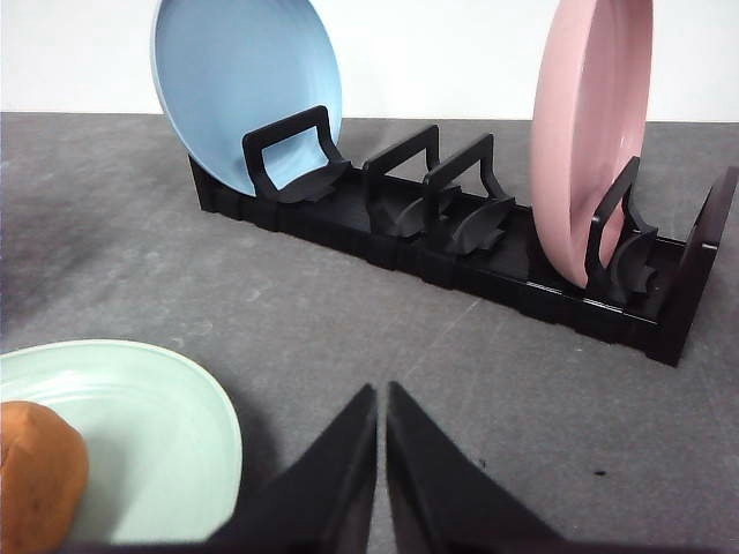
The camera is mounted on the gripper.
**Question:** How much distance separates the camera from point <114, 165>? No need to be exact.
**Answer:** 59 centimetres.

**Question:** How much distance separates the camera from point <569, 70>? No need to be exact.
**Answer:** 24 centimetres.

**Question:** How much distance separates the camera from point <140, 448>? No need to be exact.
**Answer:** 25 centimetres.

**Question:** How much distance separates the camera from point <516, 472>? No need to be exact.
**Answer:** 24 centimetres.

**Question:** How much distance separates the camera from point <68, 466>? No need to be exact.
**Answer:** 22 centimetres.

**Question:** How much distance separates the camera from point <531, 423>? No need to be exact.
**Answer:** 27 centimetres.

